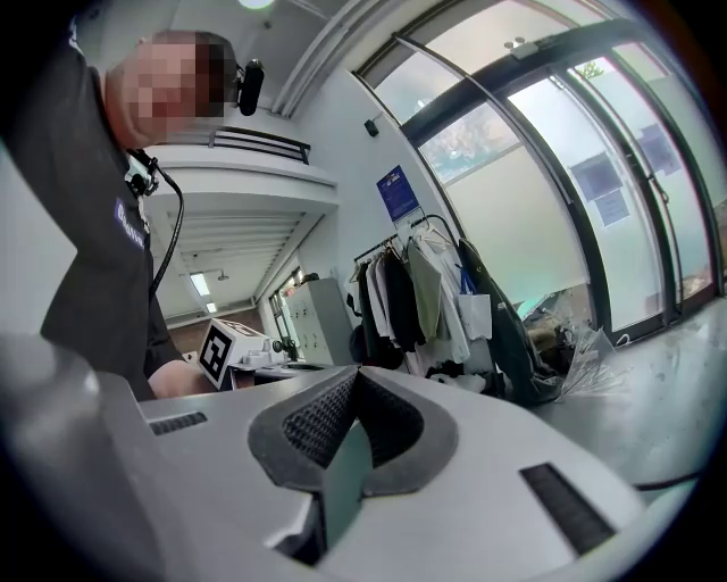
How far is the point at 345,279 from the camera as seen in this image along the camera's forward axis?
215.3 cm

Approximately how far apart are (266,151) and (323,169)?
89.2 cm

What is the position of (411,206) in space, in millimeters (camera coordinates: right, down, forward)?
(441, -699, 1364)

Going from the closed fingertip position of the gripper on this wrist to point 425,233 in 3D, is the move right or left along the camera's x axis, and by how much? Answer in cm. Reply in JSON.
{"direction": "right", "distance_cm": 41.8}

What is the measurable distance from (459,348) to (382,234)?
121.3 centimetres

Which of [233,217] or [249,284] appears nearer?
[233,217]

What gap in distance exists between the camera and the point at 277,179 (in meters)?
1.529

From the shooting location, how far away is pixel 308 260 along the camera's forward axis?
276.2 cm

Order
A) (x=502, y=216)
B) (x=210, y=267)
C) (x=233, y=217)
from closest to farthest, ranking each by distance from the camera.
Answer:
(x=502, y=216) < (x=233, y=217) < (x=210, y=267)

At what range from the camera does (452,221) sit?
1357mm

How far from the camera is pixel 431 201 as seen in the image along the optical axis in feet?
4.083

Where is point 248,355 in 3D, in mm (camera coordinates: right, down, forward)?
(-135, 82, 177)

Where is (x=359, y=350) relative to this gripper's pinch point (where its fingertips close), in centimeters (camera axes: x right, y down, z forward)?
(-0.4, 56.4, 150.3)

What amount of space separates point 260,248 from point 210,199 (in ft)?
6.104

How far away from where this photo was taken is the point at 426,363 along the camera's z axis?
132.6 centimetres

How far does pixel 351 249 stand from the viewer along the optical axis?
78.24 inches

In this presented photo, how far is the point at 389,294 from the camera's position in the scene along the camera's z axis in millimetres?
1144

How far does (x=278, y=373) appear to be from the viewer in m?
0.163

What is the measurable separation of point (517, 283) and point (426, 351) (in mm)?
989

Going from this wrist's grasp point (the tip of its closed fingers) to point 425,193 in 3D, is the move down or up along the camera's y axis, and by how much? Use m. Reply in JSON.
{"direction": "up", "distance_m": 0.825}

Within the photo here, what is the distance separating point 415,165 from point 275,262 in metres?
3.445

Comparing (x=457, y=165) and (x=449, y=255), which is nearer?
(x=449, y=255)

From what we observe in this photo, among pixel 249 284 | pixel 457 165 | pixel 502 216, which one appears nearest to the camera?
pixel 502 216

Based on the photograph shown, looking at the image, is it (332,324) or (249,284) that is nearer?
(332,324)

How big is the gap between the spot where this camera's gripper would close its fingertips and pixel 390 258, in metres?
1.156

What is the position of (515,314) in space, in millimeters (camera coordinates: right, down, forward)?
(922, 161, 812)

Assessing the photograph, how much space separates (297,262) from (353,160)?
222.7 centimetres
